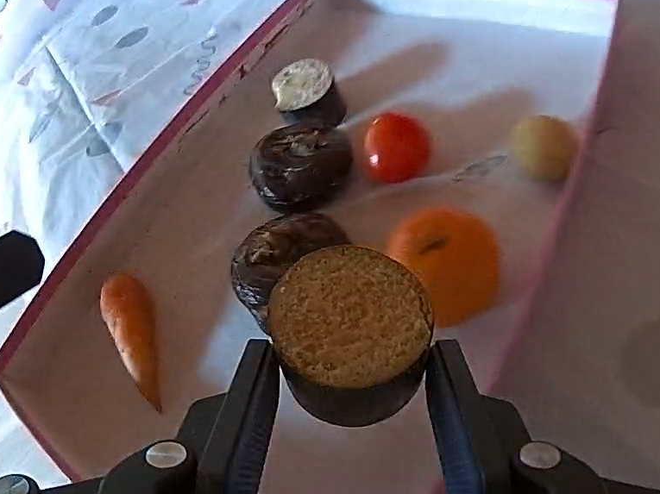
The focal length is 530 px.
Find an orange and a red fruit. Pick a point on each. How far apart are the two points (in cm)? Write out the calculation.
Orange: pixel (446, 247), depth ≈ 15.6 cm
Red fruit: pixel (398, 142), depth ≈ 20.6 cm
Offset across the image ≈ 3.9 cm
Depth offset = 20.6 - 15.6 = 5.0 cm
Straight-line distance = sqrt(offset across the image^2 + depth offset^2) = sqrt(3.9^2 + 5.0^2) = 6.3 cm
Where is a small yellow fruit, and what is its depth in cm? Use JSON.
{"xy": [542, 142], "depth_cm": 18.7}
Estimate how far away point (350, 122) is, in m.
0.251
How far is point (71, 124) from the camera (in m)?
0.347
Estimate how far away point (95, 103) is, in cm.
35.4
